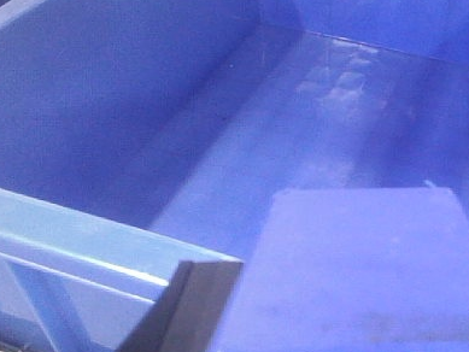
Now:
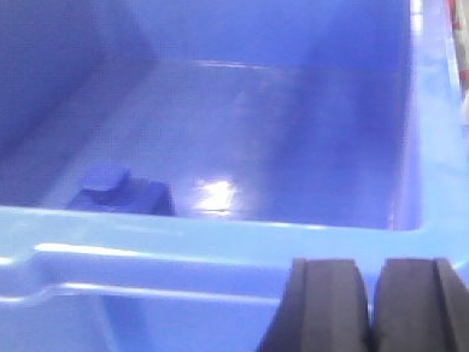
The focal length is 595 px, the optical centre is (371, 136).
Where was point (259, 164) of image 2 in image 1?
[378, 154]
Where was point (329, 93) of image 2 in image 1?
[450, 90]
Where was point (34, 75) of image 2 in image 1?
[205, 40]
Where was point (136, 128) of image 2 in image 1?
[280, 98]
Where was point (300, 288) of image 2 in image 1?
on the gripper
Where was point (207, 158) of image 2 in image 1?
[335, 140]
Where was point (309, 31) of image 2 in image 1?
[442, 27]
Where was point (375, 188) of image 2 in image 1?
out of view
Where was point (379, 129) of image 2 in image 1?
out of view
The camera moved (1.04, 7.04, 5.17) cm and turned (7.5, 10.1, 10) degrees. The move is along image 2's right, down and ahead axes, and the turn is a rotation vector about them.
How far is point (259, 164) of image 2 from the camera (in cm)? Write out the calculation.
In image 1: (378, 154)
Lens distortion: small
Without the rotation = (378, 154) rotated by (-7.5, -10.1, -10) degrees = (282, 241)
Parallax in y = 241 − 164 = 77 px
Pixels from centre = 241 − 136 = 105 px
Depth = (focal length × move down − pixels from centre × move ahead) ÷ parallax = (595 × 7.04 − 105 × 5.17) ÷ 77 = (4188.8 − 542.85) ÷ 77 = 3645.95 ÷ 77 = 47.3 cm
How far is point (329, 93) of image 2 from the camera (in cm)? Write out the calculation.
In image 1: (450, 90)
Lens distortion: small
Without the rotation = (450, 90) rotated by (-7.5, -10.1, -10) degrees = (343, 164)
Parallax in y = 164 − 93 = 71 px
Pixels from centre = 164 − 136 = 28 px
Depth = (focal length × move down − pixels from centre × move ahead) ÷ parallax = (595 × 7.04 − 28 × 5.17) ÷ 71 = (4188.8 − 144.76) ÷ 71 = 4044.04 ÷ 71 = 57.0 cm
